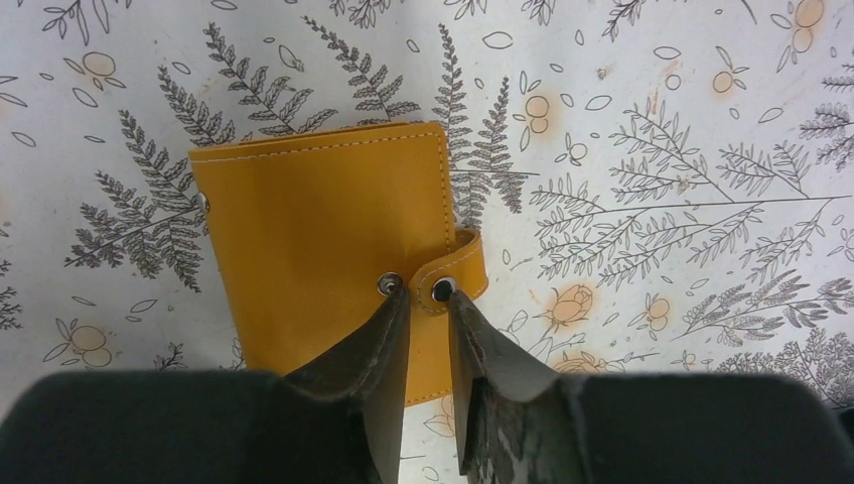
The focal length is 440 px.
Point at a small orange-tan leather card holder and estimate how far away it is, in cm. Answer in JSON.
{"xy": [330, 216], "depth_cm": 13.7}
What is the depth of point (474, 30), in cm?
14.6
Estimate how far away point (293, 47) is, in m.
0.136
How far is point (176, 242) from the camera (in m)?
0.146
